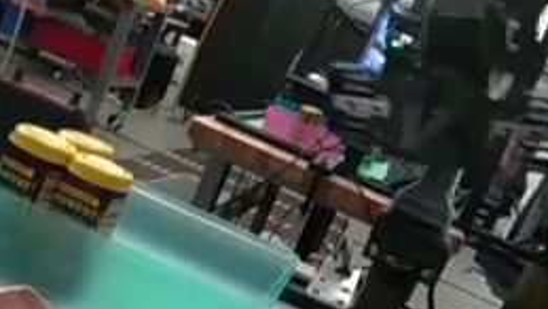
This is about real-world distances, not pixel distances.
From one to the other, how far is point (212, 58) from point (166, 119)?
802 millimetres

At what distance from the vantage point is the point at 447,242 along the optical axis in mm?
701

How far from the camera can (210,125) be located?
191.3 cm

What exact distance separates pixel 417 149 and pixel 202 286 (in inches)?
8.02

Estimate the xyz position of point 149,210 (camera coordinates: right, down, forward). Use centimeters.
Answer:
(-12.6, 6.0, 75.0)

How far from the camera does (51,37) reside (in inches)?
191.70

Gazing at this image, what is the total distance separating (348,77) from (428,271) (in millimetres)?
291

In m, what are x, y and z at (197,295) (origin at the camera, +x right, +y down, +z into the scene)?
(-0.057, 0.110, 0.546)

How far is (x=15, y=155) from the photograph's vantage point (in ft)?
1.923

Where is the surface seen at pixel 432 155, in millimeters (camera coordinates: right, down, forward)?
(110, 0, 465)

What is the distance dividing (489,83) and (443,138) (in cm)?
5.8

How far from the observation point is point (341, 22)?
3.516 m

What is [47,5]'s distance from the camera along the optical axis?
190.00 inches

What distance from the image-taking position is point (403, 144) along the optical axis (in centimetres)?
48.5

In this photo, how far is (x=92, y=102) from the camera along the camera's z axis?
4776mm

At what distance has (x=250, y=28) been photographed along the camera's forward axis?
14.979 ft
